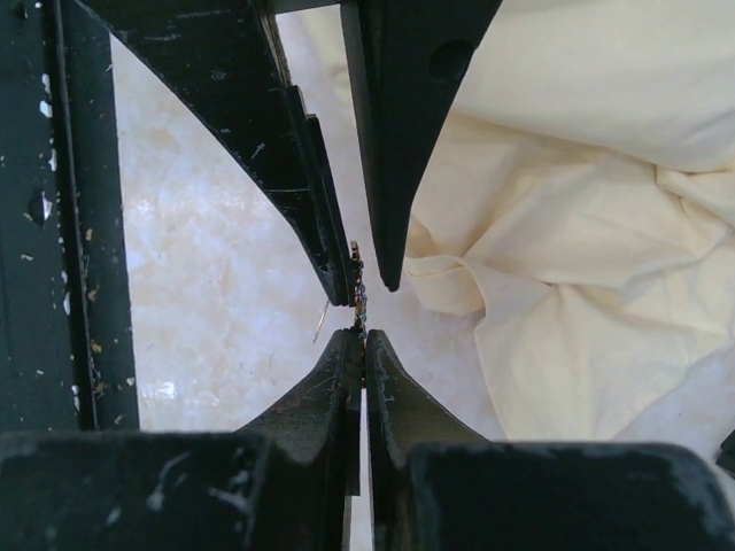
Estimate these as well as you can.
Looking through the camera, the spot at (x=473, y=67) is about 289 mm away.
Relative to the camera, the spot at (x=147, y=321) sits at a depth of 332 mm.
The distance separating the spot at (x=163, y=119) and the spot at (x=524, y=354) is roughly 281 mm.
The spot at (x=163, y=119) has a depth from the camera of 320 mm.
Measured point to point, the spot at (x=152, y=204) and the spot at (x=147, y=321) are 78 mm apart.
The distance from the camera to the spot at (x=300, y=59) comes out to 315 mm.
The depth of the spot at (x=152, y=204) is 325 mm.
